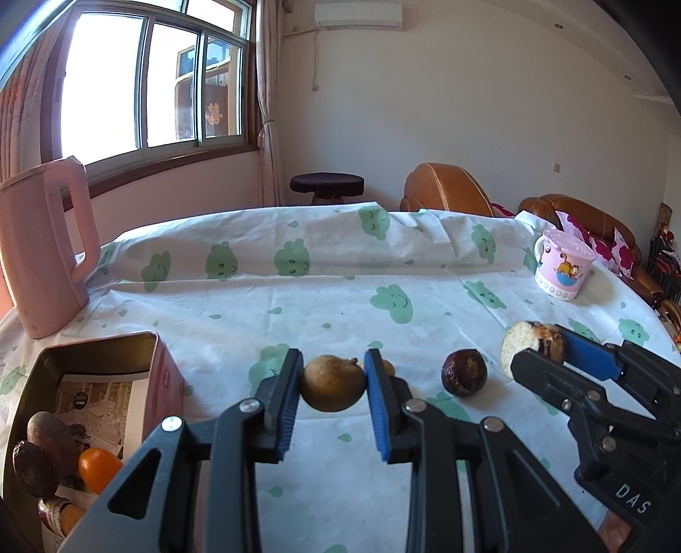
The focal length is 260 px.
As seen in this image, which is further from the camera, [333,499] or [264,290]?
[264,290]

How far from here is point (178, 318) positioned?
23.5 centimetres

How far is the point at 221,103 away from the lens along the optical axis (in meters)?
1.507

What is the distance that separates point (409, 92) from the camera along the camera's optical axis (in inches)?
68.80

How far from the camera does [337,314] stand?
0.832 feet

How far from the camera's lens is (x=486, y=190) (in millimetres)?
2088

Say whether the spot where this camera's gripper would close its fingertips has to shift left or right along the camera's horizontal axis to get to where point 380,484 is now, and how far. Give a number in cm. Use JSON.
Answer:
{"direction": "right", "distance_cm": 2.8}

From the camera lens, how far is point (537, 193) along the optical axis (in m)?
1.943

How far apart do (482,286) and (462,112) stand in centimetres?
238.6

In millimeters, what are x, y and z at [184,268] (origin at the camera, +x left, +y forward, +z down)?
(192, 298, -29)

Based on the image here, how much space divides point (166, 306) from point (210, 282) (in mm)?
63

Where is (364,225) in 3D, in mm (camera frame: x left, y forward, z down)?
(-42, 339, -88)

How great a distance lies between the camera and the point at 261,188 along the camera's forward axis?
2.129 metres

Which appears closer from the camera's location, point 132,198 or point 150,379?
point 150,379

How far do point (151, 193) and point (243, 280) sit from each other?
119.0 centimetres

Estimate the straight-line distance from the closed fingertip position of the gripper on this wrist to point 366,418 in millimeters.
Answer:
63

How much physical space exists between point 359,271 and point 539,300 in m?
0.263

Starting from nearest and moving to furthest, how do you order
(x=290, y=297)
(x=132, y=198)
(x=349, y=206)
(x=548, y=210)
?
(x=290, y=297), (x=349, y=206), (x=132, y=198), (x=548, y=210)

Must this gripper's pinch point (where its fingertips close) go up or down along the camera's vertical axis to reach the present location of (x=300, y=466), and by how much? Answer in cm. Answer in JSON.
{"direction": "down", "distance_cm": 7.0}

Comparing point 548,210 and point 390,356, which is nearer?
point 390,356

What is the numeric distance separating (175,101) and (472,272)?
5.812 ft

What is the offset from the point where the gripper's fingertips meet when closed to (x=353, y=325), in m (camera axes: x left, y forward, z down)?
(-0.020, 0.110, -0.003)

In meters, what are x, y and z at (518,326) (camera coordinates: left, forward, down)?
(-0.099, 0.112, 0.019)

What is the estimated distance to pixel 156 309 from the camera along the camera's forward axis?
0.244 m

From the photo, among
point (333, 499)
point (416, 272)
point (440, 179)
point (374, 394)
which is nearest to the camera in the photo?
point (374, 394)

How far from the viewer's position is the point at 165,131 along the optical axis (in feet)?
3.522

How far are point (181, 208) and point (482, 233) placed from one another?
1492 mm
